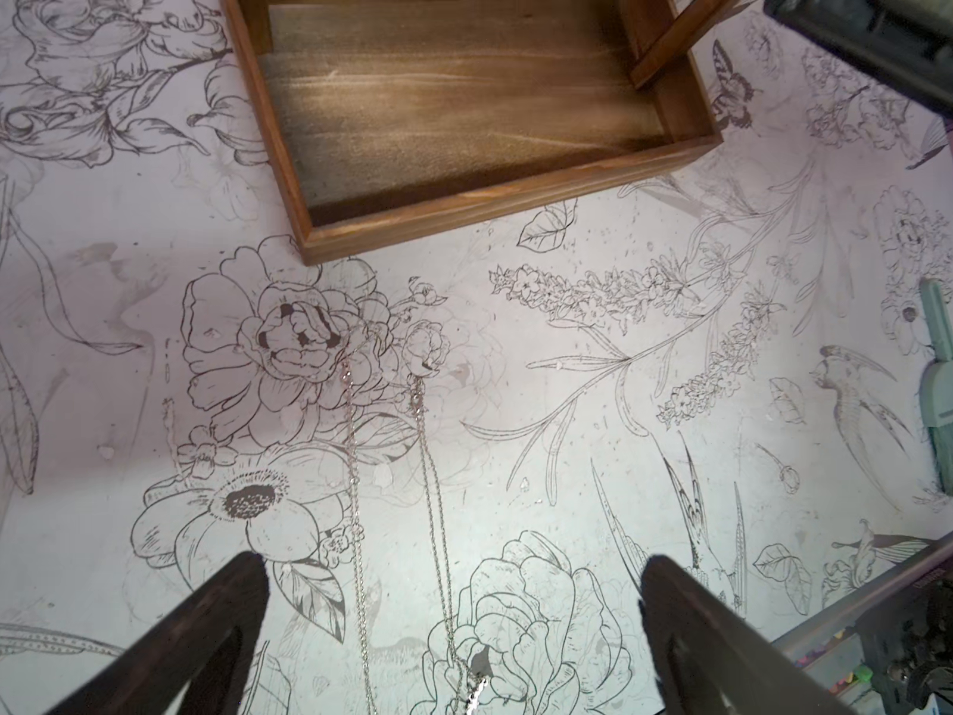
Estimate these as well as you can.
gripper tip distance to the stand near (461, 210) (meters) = 0.176
